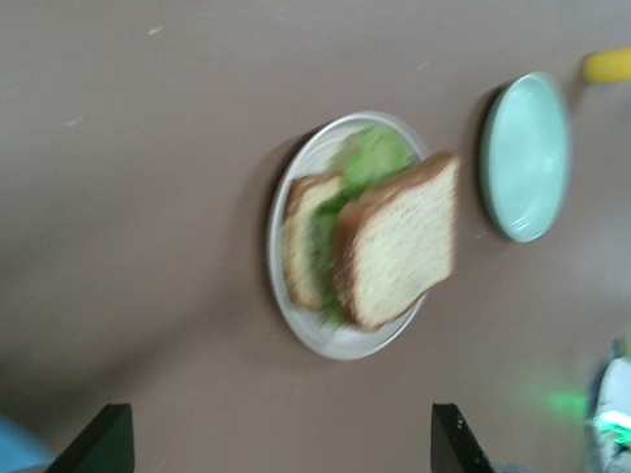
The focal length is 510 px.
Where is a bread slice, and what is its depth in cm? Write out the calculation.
Position in the image: (394, 233)
Edge pixels: (390, 321), (398, 174)
Span in the image = √((398 - 390)² + (321 - 174)²) = 147 px
Actual span ≈ 11.2 cm
Depth = focal length · actual span / span in the image = 510 · 11.2 / 147 = 38.9 cm
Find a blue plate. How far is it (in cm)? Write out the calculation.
Position in the image: (527, 145)
Edge pixels: (525, 76), (525, 241)
Span in the image = 241 - 76 = 165 px
Actual span ≈ 19.8 cm
Depth = focal length · actual span / span in the image = 510 · 19.8 / 165 = 61.2 cm
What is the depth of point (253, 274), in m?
0.375
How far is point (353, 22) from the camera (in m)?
0.425
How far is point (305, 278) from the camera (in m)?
0.377
